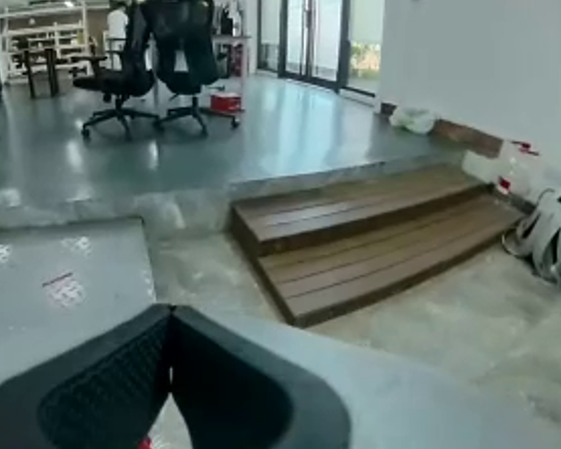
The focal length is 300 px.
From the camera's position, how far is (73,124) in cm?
212.5

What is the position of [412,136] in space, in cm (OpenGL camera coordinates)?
(115.7, 70.3, -262.5)

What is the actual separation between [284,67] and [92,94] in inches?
133.77

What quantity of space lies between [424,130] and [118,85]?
2.646 meters

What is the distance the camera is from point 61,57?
4.574m

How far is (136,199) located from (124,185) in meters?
0.138

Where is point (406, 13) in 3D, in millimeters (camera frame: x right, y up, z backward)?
(1357, 1929, -2601)

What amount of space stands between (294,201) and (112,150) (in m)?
1.198

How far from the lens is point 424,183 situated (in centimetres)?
203.0

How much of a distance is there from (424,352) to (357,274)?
1.361 ft

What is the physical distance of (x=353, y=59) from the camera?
12.564 feet

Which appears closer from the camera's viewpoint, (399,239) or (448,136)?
(399,239)

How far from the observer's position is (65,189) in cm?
126.8

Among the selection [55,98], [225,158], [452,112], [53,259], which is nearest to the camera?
[53,259]

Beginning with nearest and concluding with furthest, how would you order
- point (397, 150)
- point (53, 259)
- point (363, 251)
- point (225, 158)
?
point (53, 259), point (363, 251), point (225, 158), point (397, 150)

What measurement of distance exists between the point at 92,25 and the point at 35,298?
6.994m

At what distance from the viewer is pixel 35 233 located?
110.6 cm

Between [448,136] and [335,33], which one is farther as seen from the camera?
[335,33]

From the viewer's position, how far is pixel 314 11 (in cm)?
407.2

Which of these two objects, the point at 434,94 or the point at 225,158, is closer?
the point at 225,158

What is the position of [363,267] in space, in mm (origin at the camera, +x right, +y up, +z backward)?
(370, -195, -1442)

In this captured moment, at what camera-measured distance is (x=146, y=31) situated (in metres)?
1.719

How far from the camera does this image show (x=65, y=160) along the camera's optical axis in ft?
4.987
